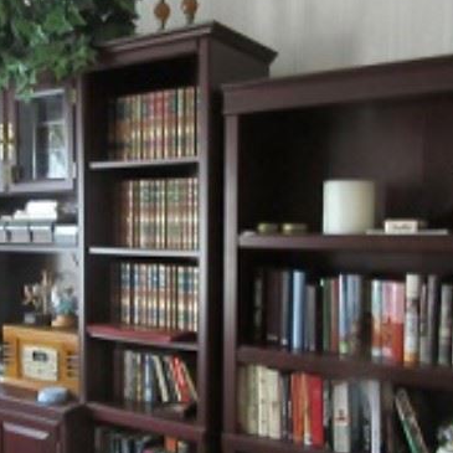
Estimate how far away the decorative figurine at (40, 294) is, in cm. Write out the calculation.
Edges: (43, 269), (38, 325)
Real span: about 24.2 cm
Apparent span = sqrt((43 - 38)^2 + (325 - 269)^2) = 56 px
Focal length: about 610 px
Distance = focal length * real span / apparent span = 610 * 24.2 / 56 = 263.6 cm
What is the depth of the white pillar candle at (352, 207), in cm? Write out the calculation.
Edges: (349, 178), (349, 234)
Real span: about 15.2 cm
Apparent span = 234 - 178 = 56 px
Distance = focal length * real span / apparent span = 610 * 15.2 / 56 = 165.6 cm
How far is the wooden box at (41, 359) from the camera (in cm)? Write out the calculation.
Edges: (4, 359), (79, 359)
Real span: about 28.2 cm
Apparent span = 79 - 4 = 75 px
Distance = focal length * real span / apparent span = 610 * 28.2 / 75 = 229.4 cm
